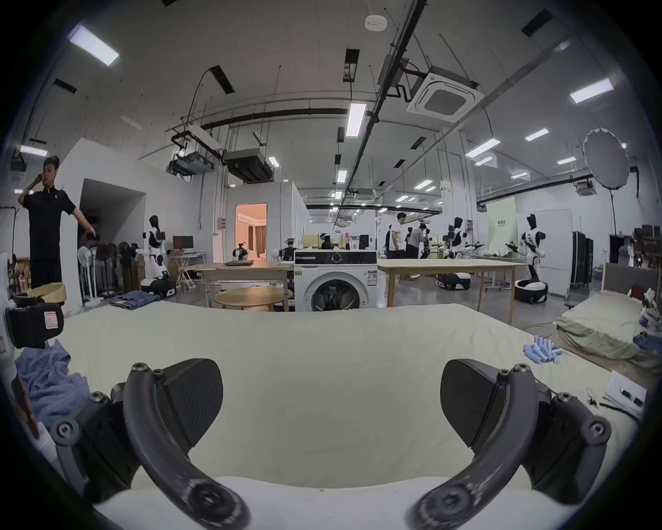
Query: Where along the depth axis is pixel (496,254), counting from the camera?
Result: Its depth is about 3.43 meters.
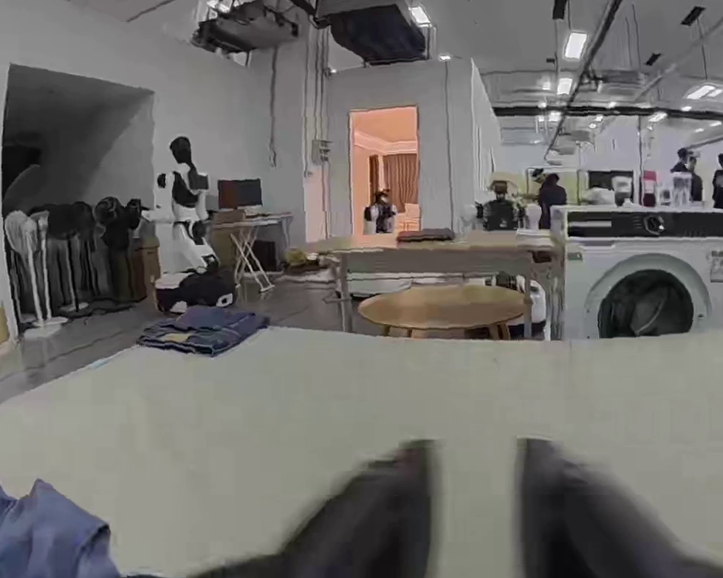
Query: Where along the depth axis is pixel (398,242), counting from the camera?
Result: Its depth is about 1.53 meters.
